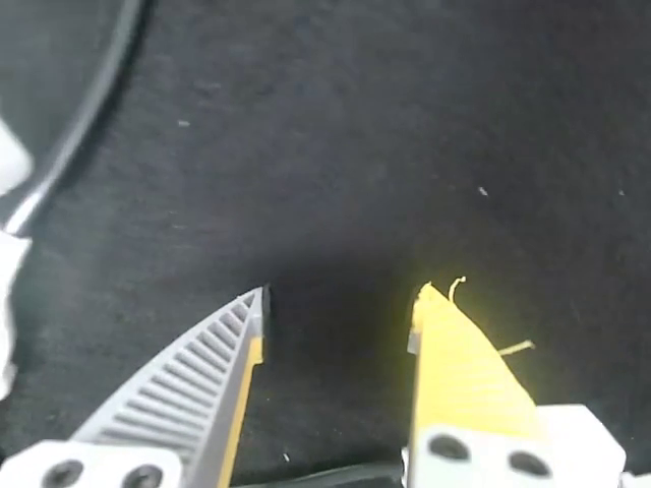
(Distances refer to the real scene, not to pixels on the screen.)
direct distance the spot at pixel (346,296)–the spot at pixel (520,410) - 4.9 centimetres
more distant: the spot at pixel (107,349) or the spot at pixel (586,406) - The spot at pixel (586,406)
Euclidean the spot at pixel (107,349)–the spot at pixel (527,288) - 11.1 centimetres
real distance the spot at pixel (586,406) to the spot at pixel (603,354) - 1.7 centimetres
